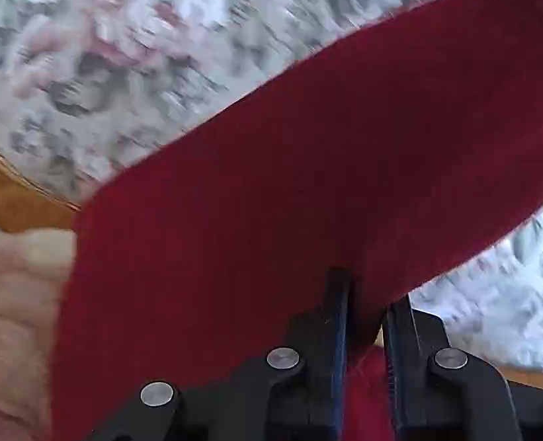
(1) From where the camera sits, does the point at x=245, y=418 lie nearer than the point at x=92, y=143? Write 1 for yes and 0 for no.
Solution: 1
(2) Is distance camera to the point at x=172, y=131 smaller than 100 millimetres? Write 1 for yes and 0 for no.
Solution: 0
(3) Is the gap between the camera and the point at x=260, y=23 smaller than 580 millimetres? Write 1 for yes and 0 for no.
Solution: 1
(4) Which one is closer to the lens, the point at x=284, y=214 or the point at x=39, y=231, in this image?
Solution: point at x=284, y=214
(5) please estimate depth for the point at x=302, y=273
In millimetres, please. Number only.
Solution: 143
(6) How far is the point at x=39, y=231 away from the point at x=284, y=214 in millimetres? Number only.
Solution: 230
(7) Could you tell me how far apart the point at x=302, y=273 and the point at x=172, y=131 really are in millimetres? Number only.
Solution: 206
